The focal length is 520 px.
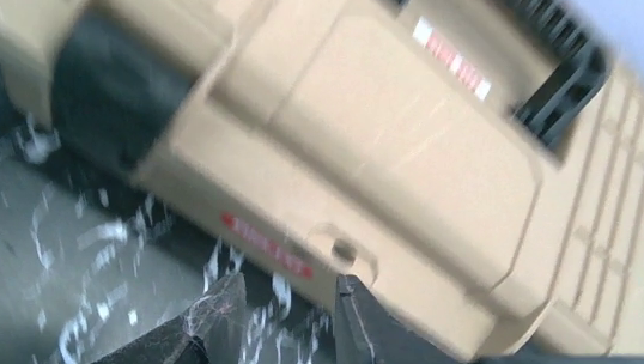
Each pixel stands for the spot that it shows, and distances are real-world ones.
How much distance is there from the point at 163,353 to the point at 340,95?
0.555 ft

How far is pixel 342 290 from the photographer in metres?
0.125

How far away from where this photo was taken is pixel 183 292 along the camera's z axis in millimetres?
390

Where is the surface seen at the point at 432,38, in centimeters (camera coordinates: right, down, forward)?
(5.8, -7.5, 28.3)

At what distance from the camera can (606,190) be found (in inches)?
12.45

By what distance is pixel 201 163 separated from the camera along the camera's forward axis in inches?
9.10

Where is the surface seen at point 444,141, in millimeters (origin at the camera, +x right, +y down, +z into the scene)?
(61, -19, 261)

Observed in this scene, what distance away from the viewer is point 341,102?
0.235m

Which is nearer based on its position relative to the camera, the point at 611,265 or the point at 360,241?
the point at 360,241

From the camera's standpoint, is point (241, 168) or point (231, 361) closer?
point (231, 361)

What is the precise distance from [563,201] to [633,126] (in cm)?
10.4

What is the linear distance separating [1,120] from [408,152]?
0.286m

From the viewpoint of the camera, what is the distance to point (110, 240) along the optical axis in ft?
1.226

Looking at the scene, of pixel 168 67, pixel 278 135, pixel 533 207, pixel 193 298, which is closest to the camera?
pixel 168 67

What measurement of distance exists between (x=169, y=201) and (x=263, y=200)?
16.0 centimetres

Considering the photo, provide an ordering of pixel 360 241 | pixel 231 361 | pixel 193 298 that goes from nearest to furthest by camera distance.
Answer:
pixel 231 361 → pixel 360 241 → pixel 193 298

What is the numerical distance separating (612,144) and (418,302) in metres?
0.172

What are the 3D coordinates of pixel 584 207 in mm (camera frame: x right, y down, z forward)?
(152, 15, 302)

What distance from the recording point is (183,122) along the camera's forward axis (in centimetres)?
22.1

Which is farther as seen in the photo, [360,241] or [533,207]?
[533,207]

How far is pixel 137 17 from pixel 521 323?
0.776 feet

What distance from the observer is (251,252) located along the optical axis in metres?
0.390

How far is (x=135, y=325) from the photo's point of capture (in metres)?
0.367
